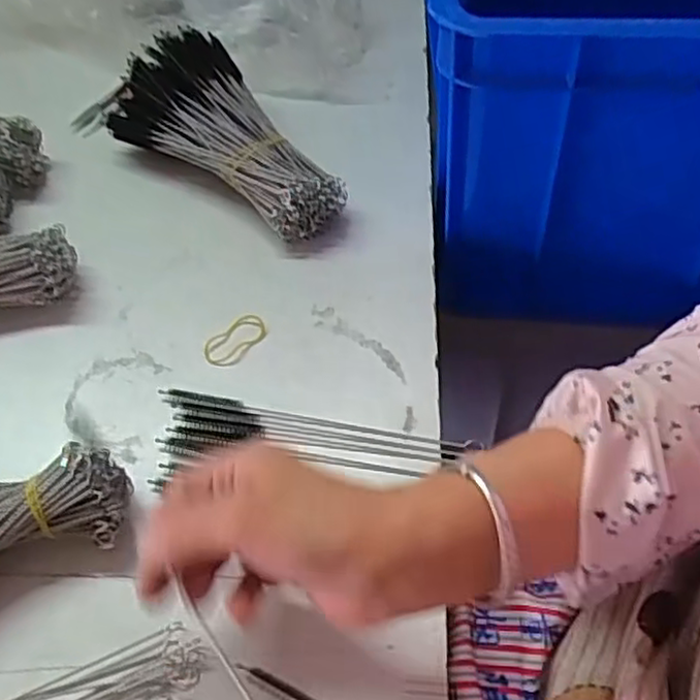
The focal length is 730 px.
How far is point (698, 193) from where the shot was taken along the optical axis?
0.459 meters

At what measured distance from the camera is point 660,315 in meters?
0.537

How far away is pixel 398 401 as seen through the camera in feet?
1.455

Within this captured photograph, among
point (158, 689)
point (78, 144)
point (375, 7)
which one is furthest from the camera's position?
point (375, 7)

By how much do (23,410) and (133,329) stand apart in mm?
85

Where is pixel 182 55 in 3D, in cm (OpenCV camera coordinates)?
(-12.7, -22.3, 55.6)

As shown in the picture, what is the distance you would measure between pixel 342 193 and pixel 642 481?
0.316 meters

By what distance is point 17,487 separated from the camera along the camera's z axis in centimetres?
38.3

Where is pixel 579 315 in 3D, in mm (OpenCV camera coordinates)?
(173, -26, 552)

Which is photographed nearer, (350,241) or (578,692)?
(578,692)

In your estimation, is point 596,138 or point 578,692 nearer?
point 578,692

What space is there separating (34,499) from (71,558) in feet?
0.134

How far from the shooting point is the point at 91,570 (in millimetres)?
389

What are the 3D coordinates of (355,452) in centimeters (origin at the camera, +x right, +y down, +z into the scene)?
(0.3, 5.9, 42.3)

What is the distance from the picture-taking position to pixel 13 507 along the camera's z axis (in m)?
0.373

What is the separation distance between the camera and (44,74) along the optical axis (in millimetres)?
703

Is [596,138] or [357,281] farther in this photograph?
[357,281]

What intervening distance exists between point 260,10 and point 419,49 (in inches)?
6.17

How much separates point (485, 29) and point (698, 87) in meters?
0.123

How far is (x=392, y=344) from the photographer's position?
1.537 ft

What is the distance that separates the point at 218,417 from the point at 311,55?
350 millimetres

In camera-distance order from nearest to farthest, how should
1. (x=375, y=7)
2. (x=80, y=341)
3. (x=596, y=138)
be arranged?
(x=596, y=138) < (x=80, y=341) < (x=375, y=7)

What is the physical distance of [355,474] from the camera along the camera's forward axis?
1.361 feet
